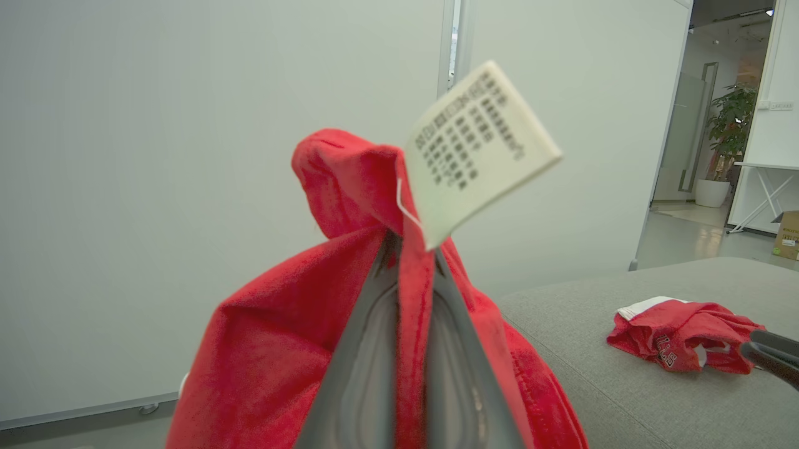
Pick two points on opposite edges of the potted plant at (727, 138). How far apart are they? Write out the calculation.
Actual span ≈ 141.8 cm
Endpoints: (715, 207), (737, 84)
Span in pixels = √((737 − 715)² + (207 − 84)²) = 125 px
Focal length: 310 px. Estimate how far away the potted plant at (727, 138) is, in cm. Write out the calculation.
Depth = focal length × actual span ÷ span in pixels = 310 × 141.8 ÷ 125 = 351.7 cm
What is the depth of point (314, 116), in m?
0.643
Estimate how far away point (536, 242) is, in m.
0.999
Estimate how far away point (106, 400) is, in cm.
60.1
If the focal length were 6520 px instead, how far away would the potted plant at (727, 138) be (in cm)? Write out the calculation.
Depth = focal length × actual span ÷ span in pixels = 6520 × 141.8 ÷ 125 = 7396.3 cm
